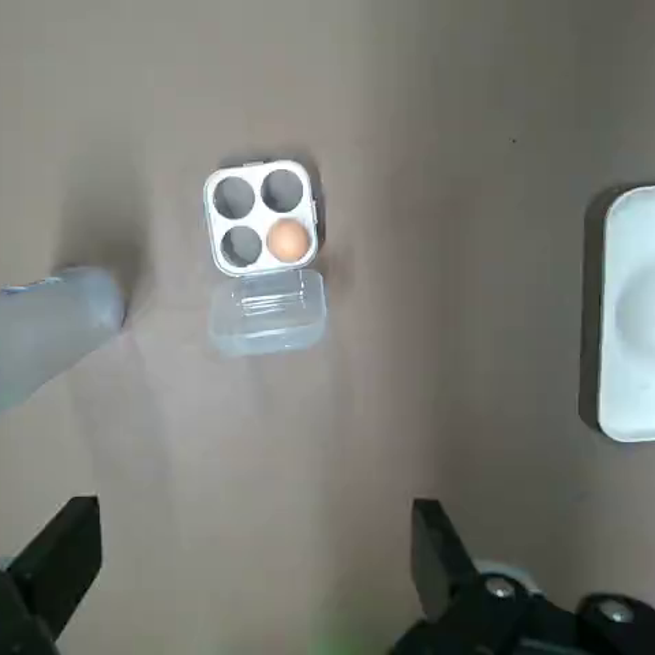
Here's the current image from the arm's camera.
The egg box @ <268, 310> is roughly 10.0 cm across.
In this image, the depth of the egg box @ <268, 310> is roughly 53.3 cm.
